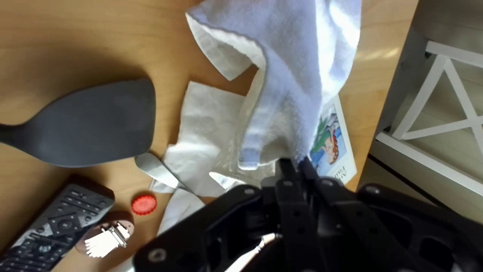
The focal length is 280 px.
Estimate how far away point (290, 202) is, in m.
0.106
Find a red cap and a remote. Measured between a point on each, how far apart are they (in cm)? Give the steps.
Red cap: at (143, 204), depth ~ 36.6 cm
Remote: at (60, 227), depth ~ 30.1 cm
Difference in the image plane ~ 6.8 cm
Depth difference = 36.6 - 30.1 = 6.5 cm
Straight-line distance = sqrt(difference in the image plane**2 + depth difference**2) = sqrt(6.8**2 + 6.5**2) = 9.4 cm
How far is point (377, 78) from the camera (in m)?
0.450
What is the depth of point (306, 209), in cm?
10.1
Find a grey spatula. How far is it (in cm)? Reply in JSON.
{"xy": [101, 123], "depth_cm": 27.3}
